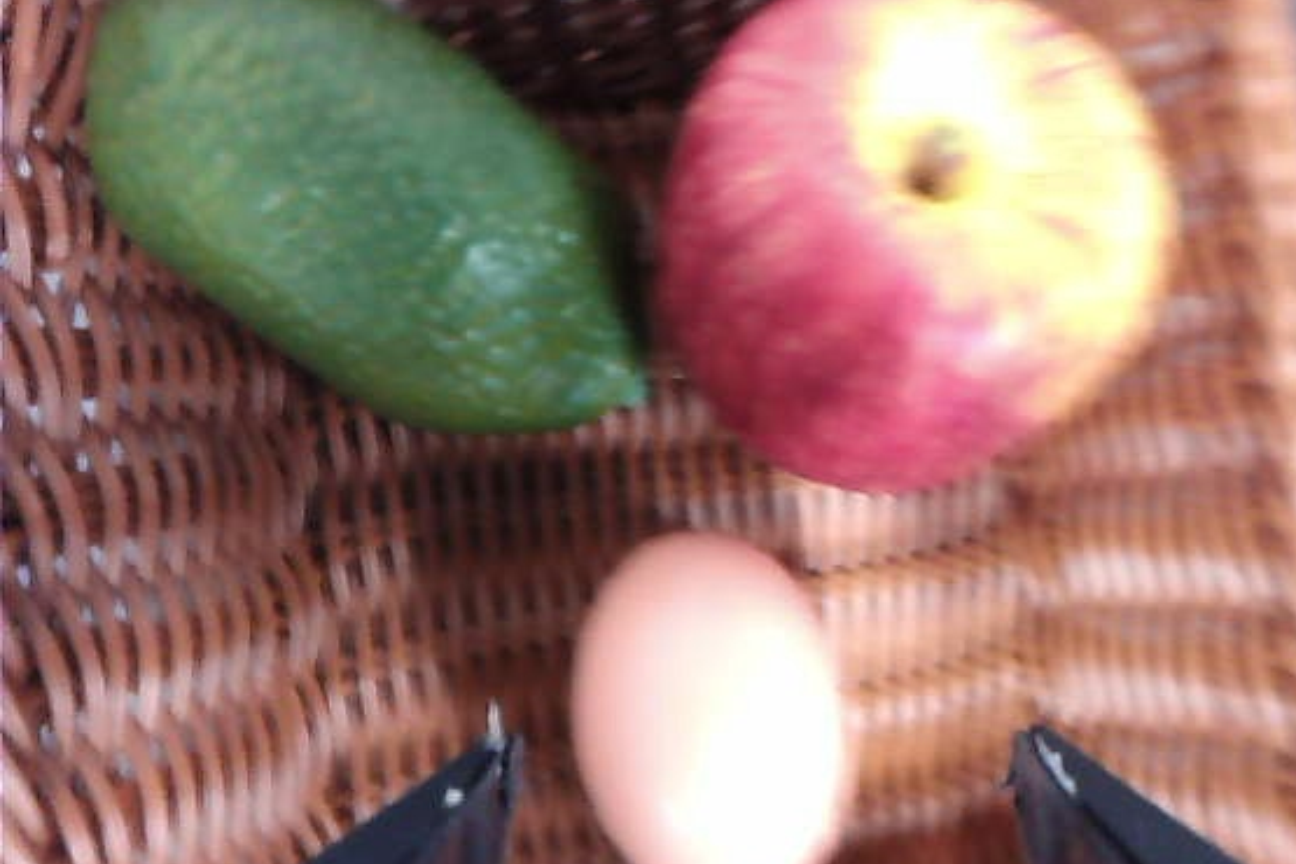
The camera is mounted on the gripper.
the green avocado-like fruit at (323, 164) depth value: 134 millimetres
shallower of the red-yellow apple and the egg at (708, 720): The red-yellow apple
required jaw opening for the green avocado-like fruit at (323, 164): 47 millimetres
